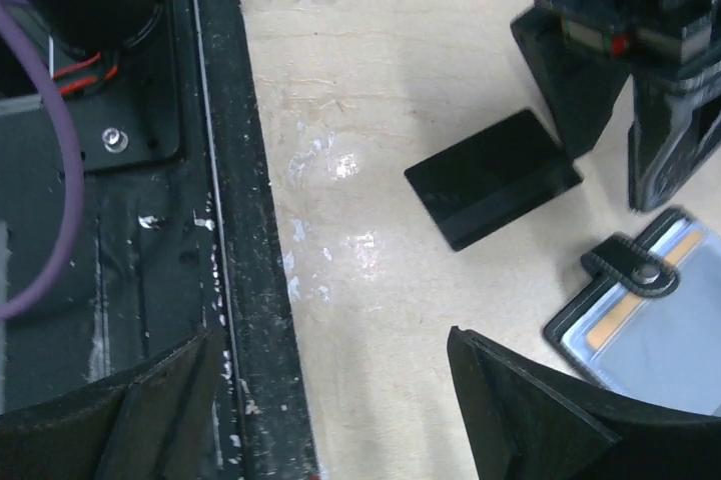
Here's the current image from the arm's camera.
right of the claw: the card holder located at (x=653, y=332)? Yes or no? Yes
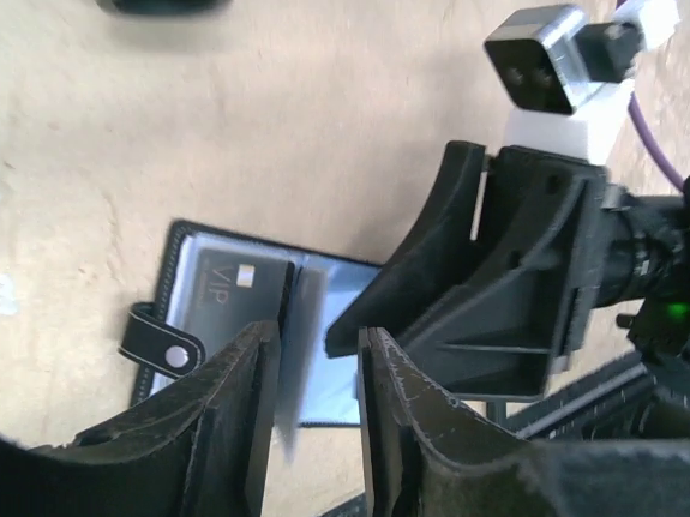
right of the claw: the strap? Yes or no? No
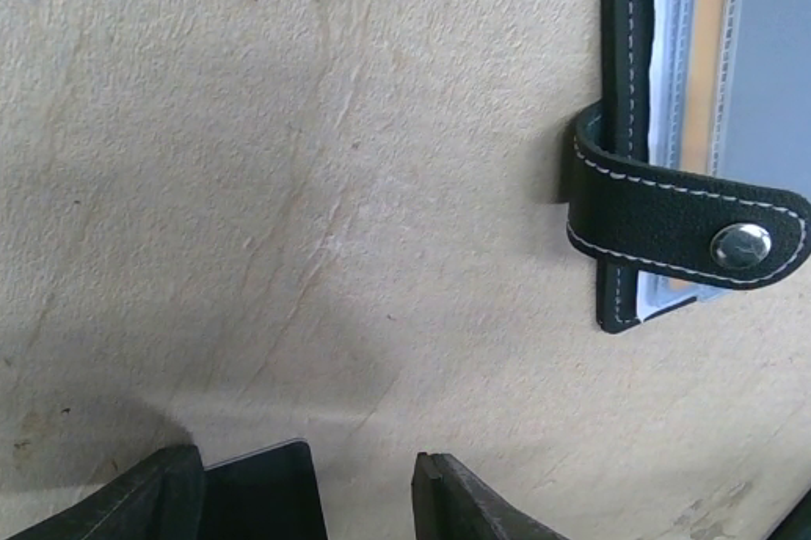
right of the claw: the strap located at (x=651, y=212)? Yes or no? Yes
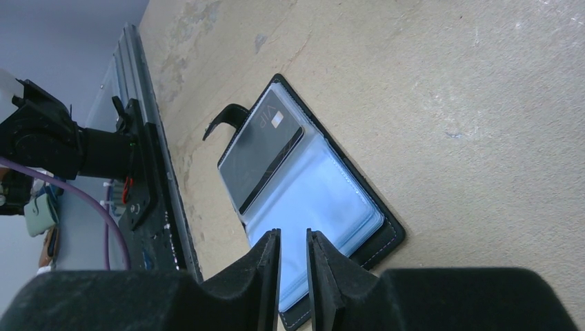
right of the claw: the black credit card? Yes or no? No
